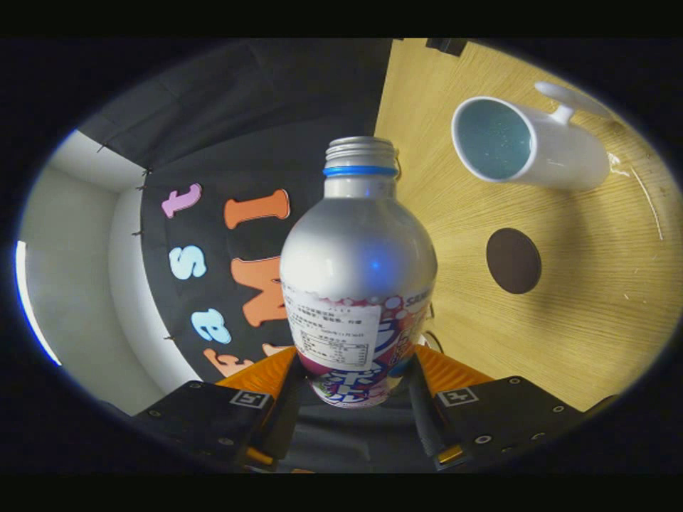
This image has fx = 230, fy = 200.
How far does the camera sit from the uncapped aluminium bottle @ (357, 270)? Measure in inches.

~3 in

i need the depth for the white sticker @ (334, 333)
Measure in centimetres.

~9 cm

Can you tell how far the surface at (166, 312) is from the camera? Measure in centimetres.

~81 cm

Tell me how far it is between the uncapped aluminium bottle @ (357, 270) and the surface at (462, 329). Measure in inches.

~13 in

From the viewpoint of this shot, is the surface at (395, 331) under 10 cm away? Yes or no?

yes

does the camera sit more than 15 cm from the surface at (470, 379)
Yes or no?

no

